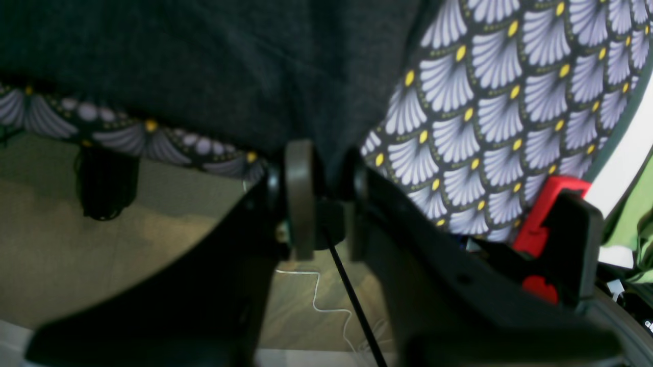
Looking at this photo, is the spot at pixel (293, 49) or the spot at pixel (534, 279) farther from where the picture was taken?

The spot at pixel (534, 279).

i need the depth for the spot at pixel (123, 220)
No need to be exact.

0.85 meters.

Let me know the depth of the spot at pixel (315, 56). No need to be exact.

0.10 meters.

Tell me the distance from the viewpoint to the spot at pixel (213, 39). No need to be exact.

0.09 meters.

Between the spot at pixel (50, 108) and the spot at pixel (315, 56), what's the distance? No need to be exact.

0.10 meters.

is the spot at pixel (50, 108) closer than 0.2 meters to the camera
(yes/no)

Yes.

